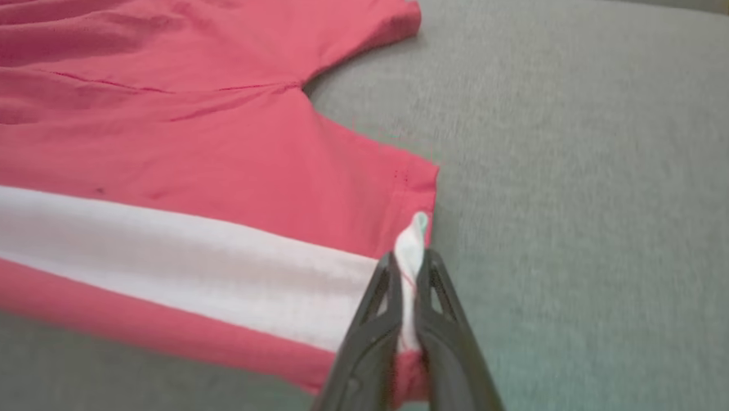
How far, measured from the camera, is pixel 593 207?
0.19m

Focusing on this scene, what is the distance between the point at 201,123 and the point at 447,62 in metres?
0.16

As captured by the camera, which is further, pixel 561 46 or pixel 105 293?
pixel 561 46

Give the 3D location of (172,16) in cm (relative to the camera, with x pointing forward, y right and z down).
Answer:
(28.5, -12.6, -12.4)

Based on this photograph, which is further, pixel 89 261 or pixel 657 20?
pixel 657 20

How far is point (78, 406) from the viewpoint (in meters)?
0.17

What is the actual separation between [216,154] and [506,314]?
152mm

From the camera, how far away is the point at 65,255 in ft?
0.54

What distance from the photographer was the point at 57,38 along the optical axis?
26.7 centimetres

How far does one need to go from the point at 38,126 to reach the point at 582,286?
0.899 feet

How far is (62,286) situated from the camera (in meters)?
0.16

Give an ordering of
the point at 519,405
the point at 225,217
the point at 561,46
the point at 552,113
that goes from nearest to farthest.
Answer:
the point at 519,405 < the point at 225,217 < the point at 552,113 < the point at 561,46

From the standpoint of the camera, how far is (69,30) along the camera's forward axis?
0.27 metres

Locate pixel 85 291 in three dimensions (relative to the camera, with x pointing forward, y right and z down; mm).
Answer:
(157, -104, 32)

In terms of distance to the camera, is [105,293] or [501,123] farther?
[501,123]

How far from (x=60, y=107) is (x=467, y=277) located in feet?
0.77

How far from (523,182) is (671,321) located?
0.299 feet

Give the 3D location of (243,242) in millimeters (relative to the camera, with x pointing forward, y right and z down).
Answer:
(151, -44, 14)

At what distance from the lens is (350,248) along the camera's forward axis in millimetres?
152

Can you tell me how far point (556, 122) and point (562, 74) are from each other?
47 millimetres

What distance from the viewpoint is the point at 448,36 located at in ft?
0.94

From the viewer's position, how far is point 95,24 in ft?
0.90

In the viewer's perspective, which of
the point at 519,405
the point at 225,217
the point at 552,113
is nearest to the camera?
the point at 519,405
